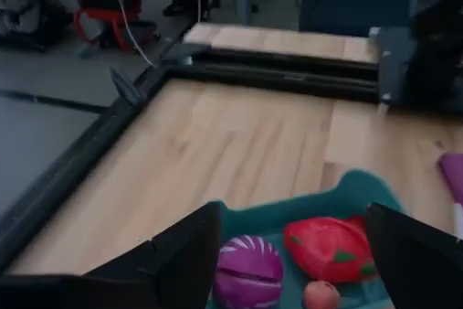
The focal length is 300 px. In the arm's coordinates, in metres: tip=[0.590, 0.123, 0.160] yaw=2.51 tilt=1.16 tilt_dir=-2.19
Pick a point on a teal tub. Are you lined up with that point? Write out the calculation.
Teal tub: pixel (351, 197)
Going straight down, the gripper lands: below the picture
Offset right in the picture ≈ 0.058 m
Offset up in the picture ≈ 0.096 m
Picture right, in the arm's axes = (cos(yaw), sin(yaw)) = (cos(2.51), sin(2.51)) = (-0.807, 0.590)
Picture up, in the arm's axes = (-sin(yaw), cos(yaw)) = (-0.590, -0.807)
Move = offset right * picture right + offset up * picture up = 0.058 * (-0.807, 0.590) + 0.096 * (-0.590, -0.807) = (-0.103, -0.043) m
New position = tip + move = (0.590, 0.123) + (-0.103, -0.043) = (0.487, 0.080) m
Distance to move = sqrt((-0.103)^2 + (-0.043)^2) = 0.112 m
Lined up (within 0.02 m)? 0.112 >= 0.02, so no
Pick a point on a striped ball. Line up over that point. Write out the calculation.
Striped ball: pixel (249, 272)
Going straight down, the gripper lands: below the picture
Offset right in the picture ≈ -0.024 m
Offset up in the picture ≈ 0.029 m
Picture right, in the arm's axes = (cos(yaw), sin(yaw)) = (cos(2.51), sin(2.51)) = (-0.807, 0.590)
Picture up, in the arm's axes = (-sin(yaw), cos(yaw)) = (-0.590, -0.807)
Move = offset right * picture right + offset up * picture up = -0.024 * (-0.807, 0.590) + 0.029 * (-0.590, -0.807) = (0.002, -0.038) m
New position = tip + move = (0.590, 0.123) + (0.002, -0.038) = (0.592, 0.085) m
Distance to move = sqrt(0.002^2 + (-0.038)^2) = 0.038 m
Lined up to begin with (within 0.02 m)? 0.038 >= 0.02, so no
